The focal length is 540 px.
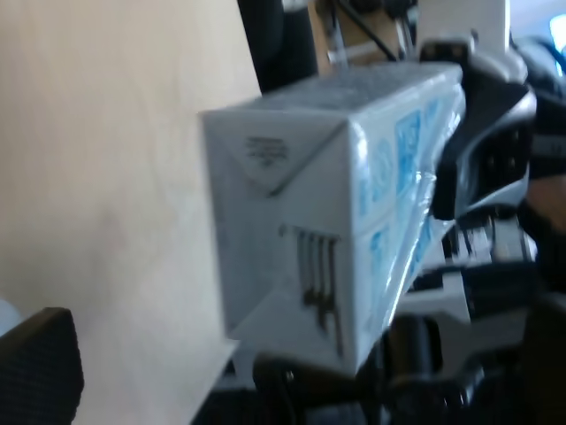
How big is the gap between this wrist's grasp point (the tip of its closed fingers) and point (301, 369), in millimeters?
426

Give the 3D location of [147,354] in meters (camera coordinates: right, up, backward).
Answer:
(-0.106, -0.108, -0.416)

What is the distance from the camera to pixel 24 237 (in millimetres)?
321

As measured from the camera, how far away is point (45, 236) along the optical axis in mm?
337

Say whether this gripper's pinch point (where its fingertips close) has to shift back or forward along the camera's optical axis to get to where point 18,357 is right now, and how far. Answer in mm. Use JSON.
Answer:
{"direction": "back", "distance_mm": 24}

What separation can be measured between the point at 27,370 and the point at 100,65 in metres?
0.37

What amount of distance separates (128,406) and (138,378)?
22mm

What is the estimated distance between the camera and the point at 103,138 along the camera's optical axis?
1.348ft

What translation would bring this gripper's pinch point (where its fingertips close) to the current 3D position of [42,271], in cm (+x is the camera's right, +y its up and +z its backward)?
(-15.1, -0.7, -20.9)

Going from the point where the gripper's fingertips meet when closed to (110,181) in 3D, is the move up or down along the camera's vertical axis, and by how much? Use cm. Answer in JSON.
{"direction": "up", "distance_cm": 5.2}

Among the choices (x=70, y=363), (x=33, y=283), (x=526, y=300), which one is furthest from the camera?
(x=526, y=300)

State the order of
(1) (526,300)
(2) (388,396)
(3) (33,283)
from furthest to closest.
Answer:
(1) (526,300)
(2) (388,396)
(3) (33,283)

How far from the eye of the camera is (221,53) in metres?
0.67

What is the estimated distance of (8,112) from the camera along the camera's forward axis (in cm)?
32.5

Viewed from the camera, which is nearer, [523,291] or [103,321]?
[103,321]

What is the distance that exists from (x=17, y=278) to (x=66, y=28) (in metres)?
0.19

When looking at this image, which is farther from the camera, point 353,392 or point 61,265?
point 353,392

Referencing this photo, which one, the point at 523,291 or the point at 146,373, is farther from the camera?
the point at 523,291

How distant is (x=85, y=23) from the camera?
0.41 m

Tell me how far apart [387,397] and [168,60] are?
0.38 m

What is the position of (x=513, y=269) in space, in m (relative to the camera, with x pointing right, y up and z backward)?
(0.366, -0.090, -0.874)

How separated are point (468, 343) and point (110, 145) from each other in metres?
0.36

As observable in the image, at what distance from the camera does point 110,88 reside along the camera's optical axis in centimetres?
43.1

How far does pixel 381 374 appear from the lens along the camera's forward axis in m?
0.51

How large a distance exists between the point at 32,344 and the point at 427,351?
1.515ft

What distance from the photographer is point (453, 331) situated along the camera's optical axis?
525mm

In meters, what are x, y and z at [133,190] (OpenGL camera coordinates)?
(-0.123, 0.018, -0.435)
